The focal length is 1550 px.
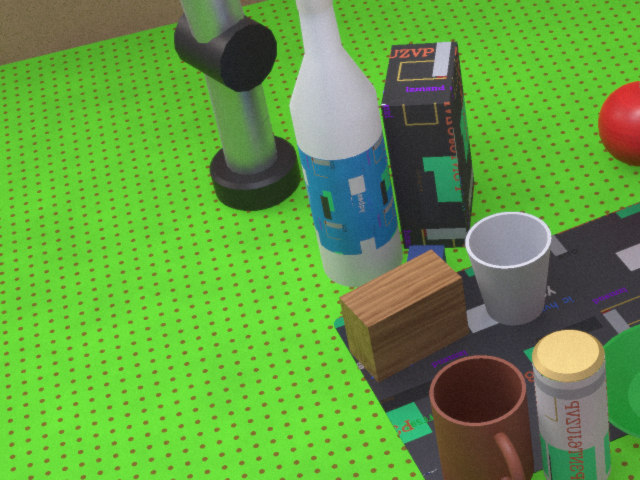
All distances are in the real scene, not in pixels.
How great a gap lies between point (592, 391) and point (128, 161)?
26.43 inches

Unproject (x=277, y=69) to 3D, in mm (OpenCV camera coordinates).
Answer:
(-47, -189, 1725)

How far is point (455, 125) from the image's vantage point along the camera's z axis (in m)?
1.379

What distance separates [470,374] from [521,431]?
6.6 cm

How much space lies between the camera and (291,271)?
1465mm

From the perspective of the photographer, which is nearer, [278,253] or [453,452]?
[453,452]

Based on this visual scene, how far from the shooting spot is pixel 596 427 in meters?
1.163

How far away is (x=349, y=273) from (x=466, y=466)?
28.5 centimetres

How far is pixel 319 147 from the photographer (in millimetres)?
1332

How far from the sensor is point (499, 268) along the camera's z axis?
4.282ft

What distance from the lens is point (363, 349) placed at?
133.1cm

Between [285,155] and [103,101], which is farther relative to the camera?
[103,101]

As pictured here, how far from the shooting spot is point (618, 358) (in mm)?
1292

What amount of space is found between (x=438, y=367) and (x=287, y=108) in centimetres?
43.5

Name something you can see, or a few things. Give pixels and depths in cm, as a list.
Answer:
- can (572, 406): 114.1 cm
- box (428, 144): 137.5 cm

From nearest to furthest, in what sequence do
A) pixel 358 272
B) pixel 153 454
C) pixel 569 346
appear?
pixel 569 346
pixel 153 454
pixel 358 272

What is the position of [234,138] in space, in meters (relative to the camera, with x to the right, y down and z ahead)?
(-0.083, -0.098, 1.503)

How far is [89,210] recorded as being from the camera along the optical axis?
1.585m
